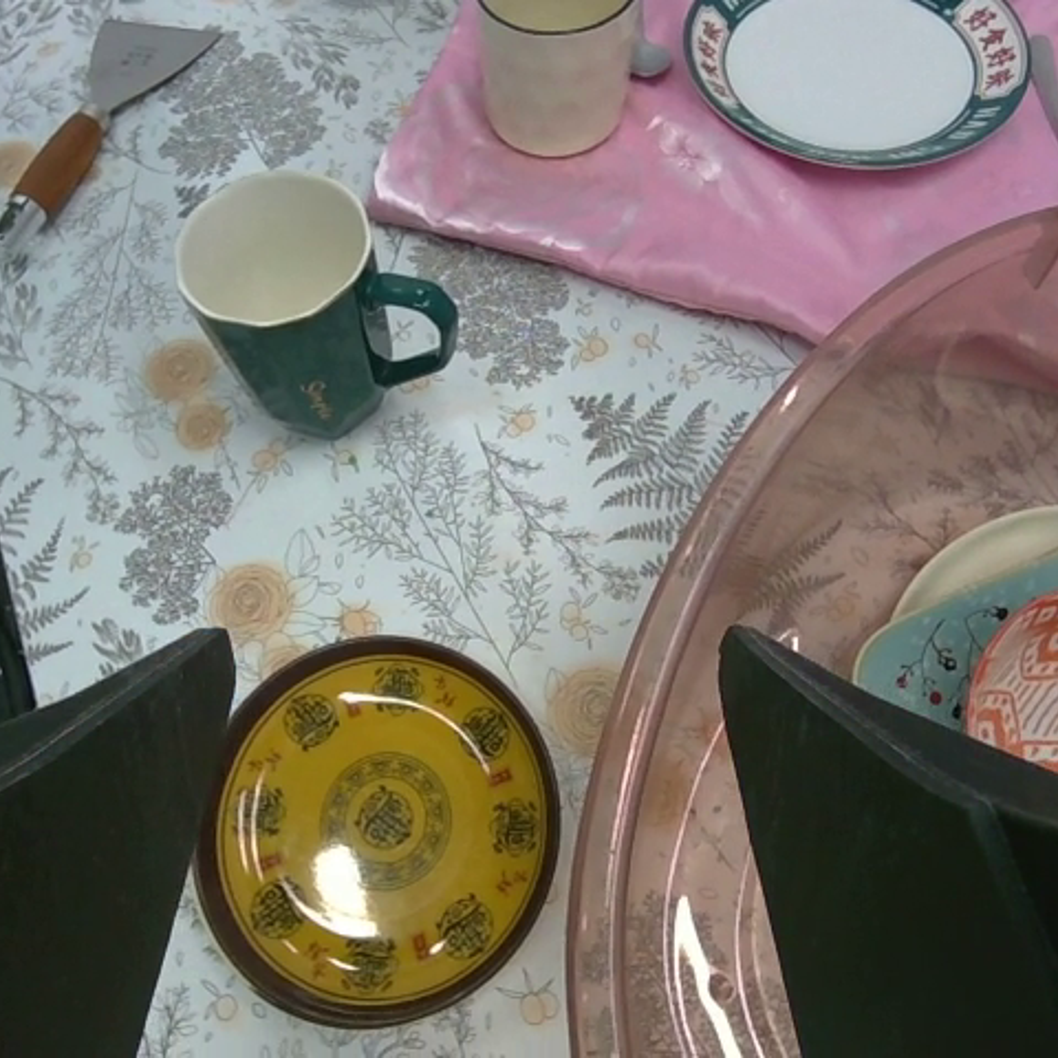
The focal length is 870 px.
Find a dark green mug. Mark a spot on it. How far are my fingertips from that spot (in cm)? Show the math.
Where the fingertips would meet: pixel (473, 650), depth: about 14.9 cm
Dark green mug: pixel (283, 281), depth: about 38.1 cm
Ahead = object depth - fingertip depth = 38.1 - 14.9 = 23.2 cm
Right of the fingertips: about -8.6 cm
Down from the fingertips: about -13.3 cm
Total distance = sqrt(ahead^2 + right^2 + down^2) = sqrt(23.2^2 + (-8.6)^2 + (-13.3)^2) = 28.1 cm
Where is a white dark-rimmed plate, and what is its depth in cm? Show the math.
Location: (836, 82)
Edge pixels: (697, 84), (1026, 84)
Size in the image = 1026 - 697 = 329 px
True size: about 18.5 cm
Depth = focal length * true size / size in the image = 870 * 18.5 / 329 = 48.9 cm
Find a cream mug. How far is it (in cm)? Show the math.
Location: (556, 56)
Edge pixels: (483, 78), (629, 78)
Size in the image = 629 - 483 = 146 px
True size: about 8.2 cm
Depth = focal length * true size / size in the image = 870 * 8.2 / 146 = 48.9 cm
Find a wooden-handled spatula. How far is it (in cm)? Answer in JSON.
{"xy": [139, 56], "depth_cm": 57.8}
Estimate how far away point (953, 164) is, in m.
0.49
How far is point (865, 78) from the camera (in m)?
0.52
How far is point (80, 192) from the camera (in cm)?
53.2
